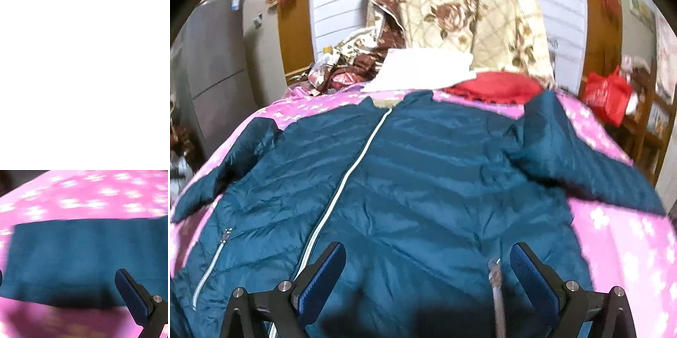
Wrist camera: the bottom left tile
(1) Is the spot at pixel (3, 329) in front of the spot at pixel (163, 219), as seen from the camera? True or false?
Solution: True.
(2) Is the spot at pixel (106, 324) in front of the spot at pixel (139, 272), as seen from the camera? True or false?
Solution: True.
(3) Where along the depth axis is the spot at pixel (166, 280), counting from the camera? Round it.
Solution: 0.17 m.
(4) What depth would a depth sensor at the camera report for the spot at pixel (85, 287)? Round it.
Solution: 0.16 m.
(5) Can you estimate how far the spot at pixel (3, 329) is from the spot at pixel (106, 324)? Round it.
Solution: 0.12 m.
(6) The spot at pixel (62, 281) — depth? Round it.
Solution: 0.16 m.
